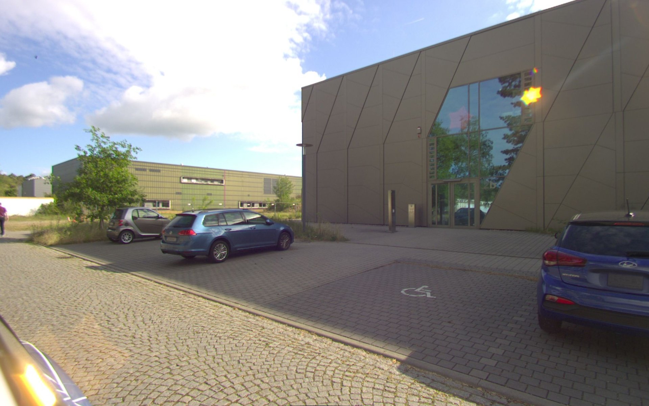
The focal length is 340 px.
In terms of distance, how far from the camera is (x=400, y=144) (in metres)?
20.0

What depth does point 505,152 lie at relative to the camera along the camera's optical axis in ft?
128

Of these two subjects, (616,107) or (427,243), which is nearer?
(427,243)

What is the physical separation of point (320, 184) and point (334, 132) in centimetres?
365

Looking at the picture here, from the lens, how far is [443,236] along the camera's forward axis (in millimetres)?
14446

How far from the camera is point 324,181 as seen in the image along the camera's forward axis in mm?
23772

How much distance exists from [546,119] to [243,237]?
47.0 feet

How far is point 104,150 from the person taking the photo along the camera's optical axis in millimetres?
17207

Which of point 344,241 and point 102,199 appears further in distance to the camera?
point 102,199

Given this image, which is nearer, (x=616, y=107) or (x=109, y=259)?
(x=109, y=259)

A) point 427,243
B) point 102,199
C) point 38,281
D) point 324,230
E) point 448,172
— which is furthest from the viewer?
point 448,172

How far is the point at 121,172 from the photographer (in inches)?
685

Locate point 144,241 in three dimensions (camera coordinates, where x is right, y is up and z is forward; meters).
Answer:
(-8.14, -1.81, 15.72)

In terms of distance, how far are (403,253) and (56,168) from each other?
85.7 metres

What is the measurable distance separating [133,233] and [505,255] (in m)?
14.5

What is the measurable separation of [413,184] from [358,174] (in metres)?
3.90

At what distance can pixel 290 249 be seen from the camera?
11.7 m

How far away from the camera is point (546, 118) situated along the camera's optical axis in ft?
50.1

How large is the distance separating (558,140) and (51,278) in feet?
61.2

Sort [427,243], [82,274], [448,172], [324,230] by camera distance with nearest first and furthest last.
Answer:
[82,274]
[427,243]
[324,230]
[448,172]

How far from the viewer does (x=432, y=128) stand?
18751mm

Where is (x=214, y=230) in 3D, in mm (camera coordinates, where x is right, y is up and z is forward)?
(-2925, -769, 9425)

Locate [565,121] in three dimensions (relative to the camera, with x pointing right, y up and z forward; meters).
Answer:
(10.76, 3.41, 14.77)
